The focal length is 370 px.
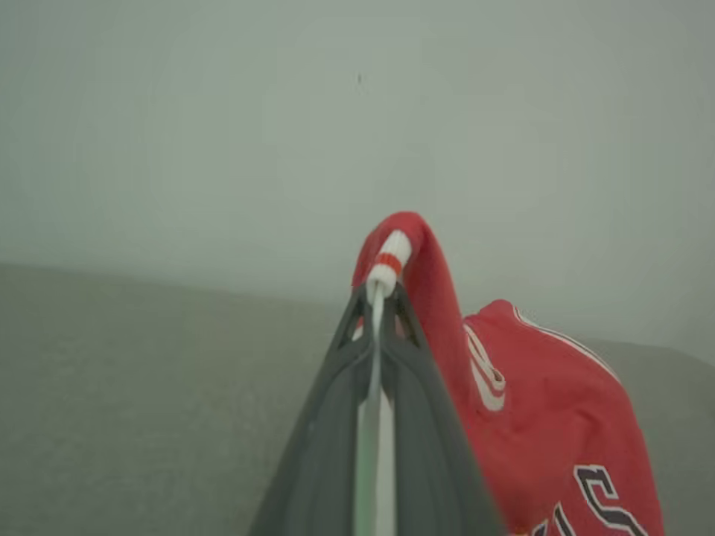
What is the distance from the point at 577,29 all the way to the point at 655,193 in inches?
12.02

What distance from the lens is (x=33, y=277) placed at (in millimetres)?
377

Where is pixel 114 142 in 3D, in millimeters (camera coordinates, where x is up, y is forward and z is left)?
(158, 459, 305)

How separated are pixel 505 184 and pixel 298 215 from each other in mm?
313

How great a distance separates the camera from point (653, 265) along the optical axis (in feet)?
2.08

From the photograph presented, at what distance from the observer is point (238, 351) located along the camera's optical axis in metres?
0.32

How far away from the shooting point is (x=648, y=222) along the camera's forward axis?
593 millimetres

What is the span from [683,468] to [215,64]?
2.127ft

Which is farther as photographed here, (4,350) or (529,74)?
(529,74)

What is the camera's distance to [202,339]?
32.5 centimetres

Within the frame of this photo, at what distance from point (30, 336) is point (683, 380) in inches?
28.85

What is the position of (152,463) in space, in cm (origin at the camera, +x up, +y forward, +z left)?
(-12.0, 21.5, 12.6)

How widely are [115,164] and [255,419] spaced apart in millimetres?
401

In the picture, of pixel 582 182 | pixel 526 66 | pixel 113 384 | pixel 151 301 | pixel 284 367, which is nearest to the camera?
pixel 113 384

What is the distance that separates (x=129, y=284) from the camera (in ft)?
1.29

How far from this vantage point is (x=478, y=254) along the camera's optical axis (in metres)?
0.58

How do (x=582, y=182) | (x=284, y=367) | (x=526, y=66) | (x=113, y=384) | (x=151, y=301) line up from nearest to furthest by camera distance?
(x=113, y=384) → (x=284, y=367) → (x=151, y=301) → (x=526, y=66) → (x=582, y=182)

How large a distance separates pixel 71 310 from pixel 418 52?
1.564ft

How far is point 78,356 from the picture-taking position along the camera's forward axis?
0.918ft

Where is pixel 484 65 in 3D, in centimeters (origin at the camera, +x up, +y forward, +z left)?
(26.4, 46.5, -16.5)

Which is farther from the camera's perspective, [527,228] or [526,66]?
[527,228]

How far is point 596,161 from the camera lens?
53.7 centimetres

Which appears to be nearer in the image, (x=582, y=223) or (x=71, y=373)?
(x=71, y=373)
